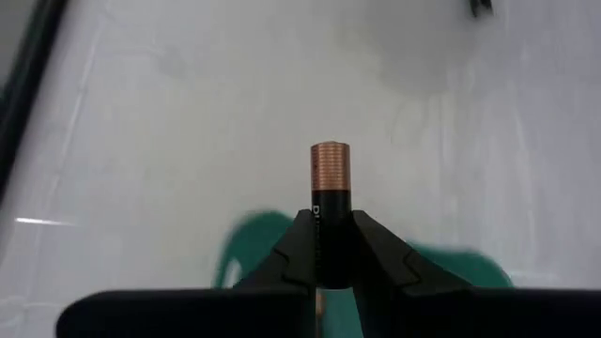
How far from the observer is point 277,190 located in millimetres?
239

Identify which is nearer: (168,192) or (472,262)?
(472,262)

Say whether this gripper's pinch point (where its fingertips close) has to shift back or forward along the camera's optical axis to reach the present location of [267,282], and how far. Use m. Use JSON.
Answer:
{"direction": "back", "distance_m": 0.051}

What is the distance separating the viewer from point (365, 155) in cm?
23.4

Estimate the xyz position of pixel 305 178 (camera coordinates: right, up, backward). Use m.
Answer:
(0.002, -0.006, -0.237)

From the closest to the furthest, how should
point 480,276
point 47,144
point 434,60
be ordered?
point 480,276 → point 434,60 → point 47,144

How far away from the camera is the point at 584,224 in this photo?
0.653ft

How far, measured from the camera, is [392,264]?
6.6 centimetres

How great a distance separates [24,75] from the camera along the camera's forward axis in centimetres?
29.2

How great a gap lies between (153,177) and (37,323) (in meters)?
0.147

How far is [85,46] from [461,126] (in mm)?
361

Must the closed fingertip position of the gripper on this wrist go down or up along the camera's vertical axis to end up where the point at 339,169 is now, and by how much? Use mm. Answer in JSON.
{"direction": "up", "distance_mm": 20}

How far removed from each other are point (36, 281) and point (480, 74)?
39.9 centimetres

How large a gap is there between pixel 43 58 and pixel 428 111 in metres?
0.374

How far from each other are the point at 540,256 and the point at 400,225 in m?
0.091

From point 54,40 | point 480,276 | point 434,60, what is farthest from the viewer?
point 54,40

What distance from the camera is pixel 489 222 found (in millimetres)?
209

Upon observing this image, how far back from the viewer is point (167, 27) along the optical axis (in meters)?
0.295

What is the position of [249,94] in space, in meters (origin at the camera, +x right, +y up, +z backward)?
(-0.046, 0.067, -0.263)

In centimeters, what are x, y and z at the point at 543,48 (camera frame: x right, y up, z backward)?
(18.5, 9.5, -23.1)

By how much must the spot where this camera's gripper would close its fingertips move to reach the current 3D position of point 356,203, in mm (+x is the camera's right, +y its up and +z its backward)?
(30, -4, -117)

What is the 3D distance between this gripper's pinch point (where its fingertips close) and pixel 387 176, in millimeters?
131

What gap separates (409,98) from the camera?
23.9cm

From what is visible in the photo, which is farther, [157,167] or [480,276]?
[157,167]

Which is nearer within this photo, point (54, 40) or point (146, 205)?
point (146, 205)

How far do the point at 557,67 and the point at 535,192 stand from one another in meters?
0.099

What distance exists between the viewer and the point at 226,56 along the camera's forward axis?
0.276m
